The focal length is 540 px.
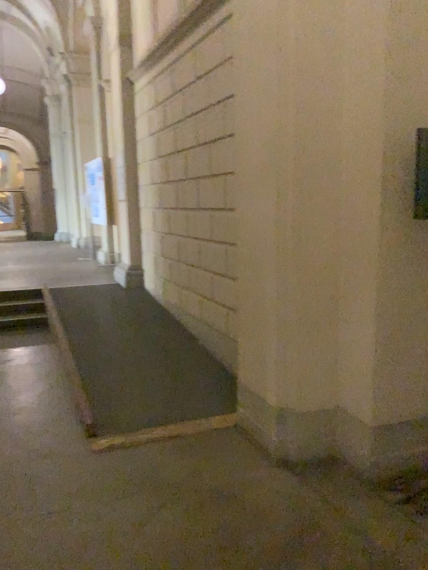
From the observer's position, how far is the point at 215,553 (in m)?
2.30

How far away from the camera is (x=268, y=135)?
2.88 m

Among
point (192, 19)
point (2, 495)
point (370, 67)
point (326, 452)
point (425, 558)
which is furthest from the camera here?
point (192, 19)

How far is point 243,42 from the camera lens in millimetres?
2977

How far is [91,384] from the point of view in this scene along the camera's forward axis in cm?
418

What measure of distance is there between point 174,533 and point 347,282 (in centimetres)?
151

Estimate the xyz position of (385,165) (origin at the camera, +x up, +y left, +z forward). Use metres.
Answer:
(0.59, -0.85, 2.68)

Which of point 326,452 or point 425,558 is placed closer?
point 425,558

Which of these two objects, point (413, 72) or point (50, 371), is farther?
point (50, 371)

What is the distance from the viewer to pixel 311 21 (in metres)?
2.77

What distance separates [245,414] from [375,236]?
56.5 inches

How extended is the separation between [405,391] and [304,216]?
1090 mm

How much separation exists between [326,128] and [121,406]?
7.68 feet

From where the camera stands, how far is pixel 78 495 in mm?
2767

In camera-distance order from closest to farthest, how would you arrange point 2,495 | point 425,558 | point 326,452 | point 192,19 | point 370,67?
1. point 425,558
2. point 370,67
3. point 2,495
4. point 326,452
5. point 192,19

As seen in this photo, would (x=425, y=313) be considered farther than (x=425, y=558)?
Yes

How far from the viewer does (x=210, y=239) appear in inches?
178

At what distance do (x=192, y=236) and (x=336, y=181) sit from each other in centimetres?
232

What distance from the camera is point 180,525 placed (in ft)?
8.20

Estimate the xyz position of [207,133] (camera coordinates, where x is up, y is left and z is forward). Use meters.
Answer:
(1.22, 0.05, 4.34)

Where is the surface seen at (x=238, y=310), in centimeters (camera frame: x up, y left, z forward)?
(-16, -15, 335)

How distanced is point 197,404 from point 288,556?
1.70 meters

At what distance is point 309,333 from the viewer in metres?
3.01
